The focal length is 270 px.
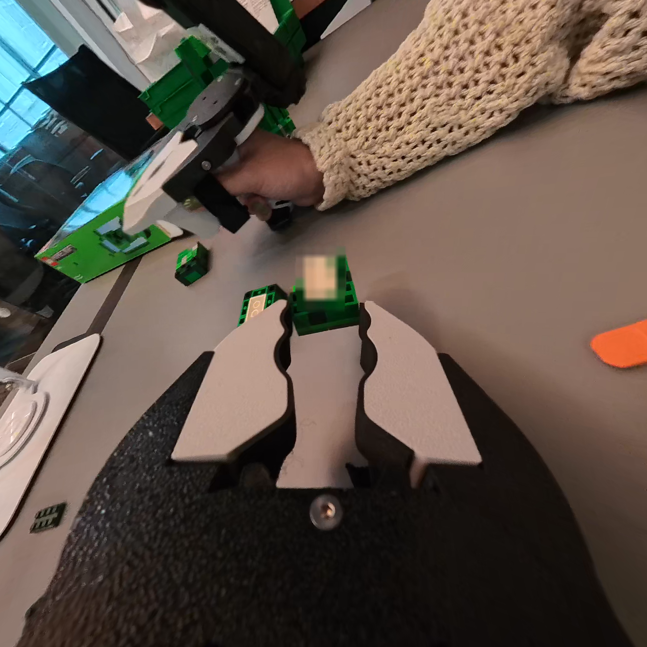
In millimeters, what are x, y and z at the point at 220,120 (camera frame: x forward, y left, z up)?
(188, 72, 141)

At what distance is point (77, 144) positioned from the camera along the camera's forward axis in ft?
9.92

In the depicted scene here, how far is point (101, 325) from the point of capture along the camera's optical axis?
1.251ft

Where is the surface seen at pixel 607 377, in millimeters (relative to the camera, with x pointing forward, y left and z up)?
(110, -115, -22)

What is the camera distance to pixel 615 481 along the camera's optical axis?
95 millimetres

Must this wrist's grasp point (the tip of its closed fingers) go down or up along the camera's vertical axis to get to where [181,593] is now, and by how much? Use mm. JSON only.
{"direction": "down", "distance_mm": 49}

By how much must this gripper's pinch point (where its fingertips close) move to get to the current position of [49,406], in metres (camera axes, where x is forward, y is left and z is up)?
(0.174, 0.321, -0.106)

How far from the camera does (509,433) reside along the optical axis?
2.67 inches

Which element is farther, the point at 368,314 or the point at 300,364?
the point at 300,364

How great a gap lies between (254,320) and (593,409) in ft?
0.46

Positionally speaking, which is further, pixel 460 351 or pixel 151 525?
pixel 460 351

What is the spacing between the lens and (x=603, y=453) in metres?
0.10

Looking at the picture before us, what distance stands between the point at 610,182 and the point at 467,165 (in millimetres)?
87

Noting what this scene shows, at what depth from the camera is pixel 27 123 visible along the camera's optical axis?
3.45 meters

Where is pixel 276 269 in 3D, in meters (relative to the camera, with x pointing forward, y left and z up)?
(0.255, 0.044, 0.050)

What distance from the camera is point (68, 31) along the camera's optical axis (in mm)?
2826

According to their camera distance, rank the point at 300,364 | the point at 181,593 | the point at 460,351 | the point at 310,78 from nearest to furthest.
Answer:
the point at 181,593
the point at 460,351
the point at 300,364
the point at 310,78

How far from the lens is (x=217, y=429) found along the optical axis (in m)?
0.07

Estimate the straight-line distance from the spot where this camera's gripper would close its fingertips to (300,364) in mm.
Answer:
58

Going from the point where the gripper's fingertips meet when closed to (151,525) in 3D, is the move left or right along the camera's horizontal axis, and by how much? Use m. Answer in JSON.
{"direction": "left", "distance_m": 0.032}

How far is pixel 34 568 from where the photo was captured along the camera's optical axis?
202mm

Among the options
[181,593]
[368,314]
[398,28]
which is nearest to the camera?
[181,593]

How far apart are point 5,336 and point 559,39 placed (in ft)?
14.21

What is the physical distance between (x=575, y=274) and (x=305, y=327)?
13.6cm

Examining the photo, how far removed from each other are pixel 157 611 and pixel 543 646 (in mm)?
54

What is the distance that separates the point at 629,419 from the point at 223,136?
0.26 m

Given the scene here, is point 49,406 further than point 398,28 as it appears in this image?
No
